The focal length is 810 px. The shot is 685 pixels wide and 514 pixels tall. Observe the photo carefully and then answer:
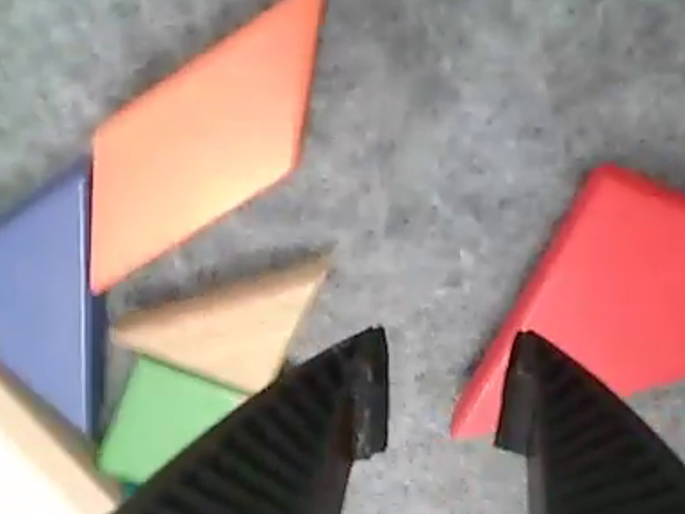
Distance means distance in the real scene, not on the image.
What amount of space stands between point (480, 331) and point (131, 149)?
3.17 inches

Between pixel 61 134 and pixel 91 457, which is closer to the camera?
pixel 61 134

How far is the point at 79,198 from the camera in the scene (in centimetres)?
16.3

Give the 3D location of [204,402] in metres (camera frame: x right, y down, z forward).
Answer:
(-0.030, 0.032, 0.187)

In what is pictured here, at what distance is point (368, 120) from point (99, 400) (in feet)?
0.315

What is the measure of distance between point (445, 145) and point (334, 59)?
0.086 feet

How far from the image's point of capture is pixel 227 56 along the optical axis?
144 millimetres

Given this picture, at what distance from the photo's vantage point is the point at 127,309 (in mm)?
184

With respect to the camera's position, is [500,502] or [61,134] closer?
[61,134]

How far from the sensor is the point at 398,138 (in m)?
0.153

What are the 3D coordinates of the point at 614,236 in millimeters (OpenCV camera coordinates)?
(53, -4, 153)

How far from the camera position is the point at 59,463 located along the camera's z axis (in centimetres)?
20.2

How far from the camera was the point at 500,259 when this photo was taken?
0.537 feet

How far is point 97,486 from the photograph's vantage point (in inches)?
8.04

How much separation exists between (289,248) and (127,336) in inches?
1.66

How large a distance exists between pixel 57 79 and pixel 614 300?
0.381ft

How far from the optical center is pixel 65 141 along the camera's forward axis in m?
0.163

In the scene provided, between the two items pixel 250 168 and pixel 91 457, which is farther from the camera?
pixel 91 457

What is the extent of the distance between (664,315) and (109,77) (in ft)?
0.388

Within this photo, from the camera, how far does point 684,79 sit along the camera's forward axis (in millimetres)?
138

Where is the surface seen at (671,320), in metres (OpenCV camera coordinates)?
(0.068, 0.013, 0.163)
